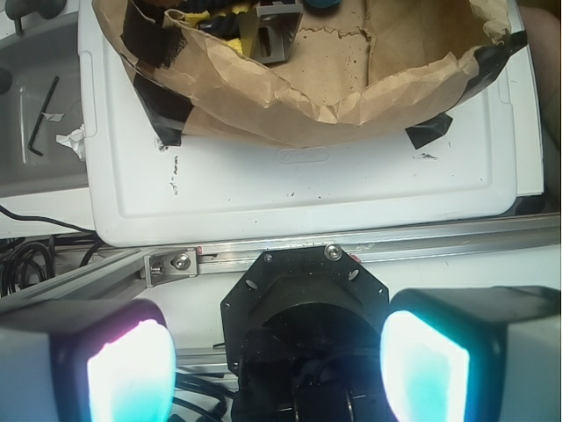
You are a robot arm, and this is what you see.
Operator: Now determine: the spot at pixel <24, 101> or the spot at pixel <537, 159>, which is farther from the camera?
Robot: spot at pixel <24, 101>
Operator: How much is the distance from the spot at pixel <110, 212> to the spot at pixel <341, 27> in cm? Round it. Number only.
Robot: 29
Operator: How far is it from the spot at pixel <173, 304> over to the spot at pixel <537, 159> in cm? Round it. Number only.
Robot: 41
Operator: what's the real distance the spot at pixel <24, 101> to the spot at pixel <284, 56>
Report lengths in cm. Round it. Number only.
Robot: 31
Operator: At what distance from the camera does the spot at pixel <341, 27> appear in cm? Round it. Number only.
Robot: 26
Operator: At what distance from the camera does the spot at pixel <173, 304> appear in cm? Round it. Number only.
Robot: 31
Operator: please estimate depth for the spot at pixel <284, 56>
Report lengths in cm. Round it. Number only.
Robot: 26
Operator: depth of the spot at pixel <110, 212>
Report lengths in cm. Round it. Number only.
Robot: 29
